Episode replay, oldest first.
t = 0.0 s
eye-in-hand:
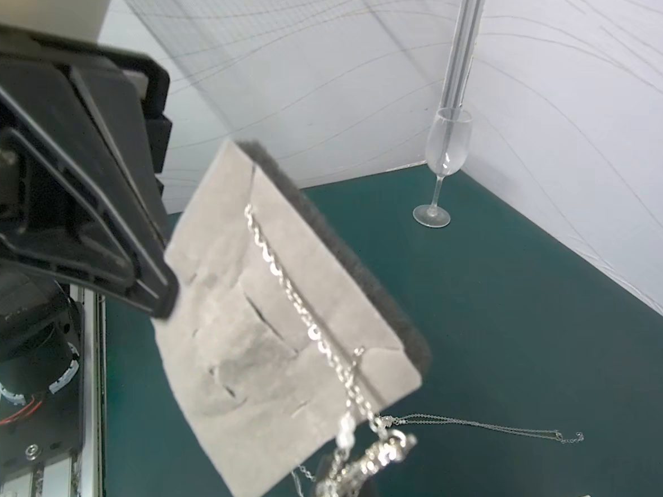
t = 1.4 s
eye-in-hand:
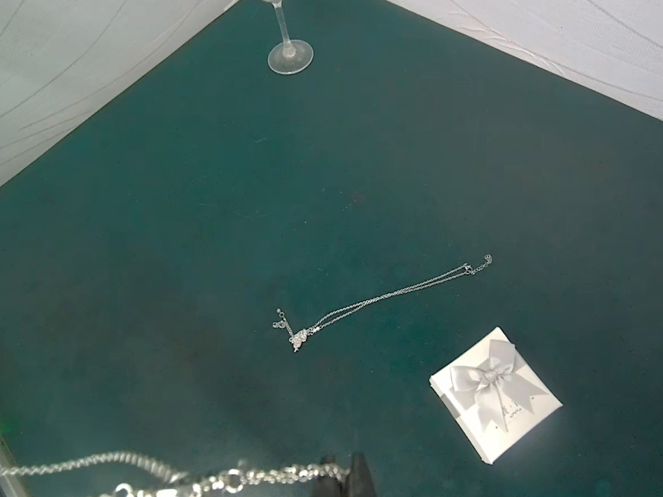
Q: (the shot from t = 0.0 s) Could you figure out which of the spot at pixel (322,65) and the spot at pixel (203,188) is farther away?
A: The spot at pixel (322,65), it's more distant.
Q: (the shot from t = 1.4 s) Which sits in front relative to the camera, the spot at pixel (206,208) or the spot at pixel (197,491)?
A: Pretty sure it's the spot at pixel (197,491).
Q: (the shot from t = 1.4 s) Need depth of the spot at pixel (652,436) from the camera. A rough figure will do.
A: Estimated at 31 cm.
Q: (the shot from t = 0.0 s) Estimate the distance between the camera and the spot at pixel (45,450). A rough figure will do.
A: About 35 cm from the camera.
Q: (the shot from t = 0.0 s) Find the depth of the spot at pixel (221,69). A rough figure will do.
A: The spot at pixel (221,69) sits about 60 cm away.
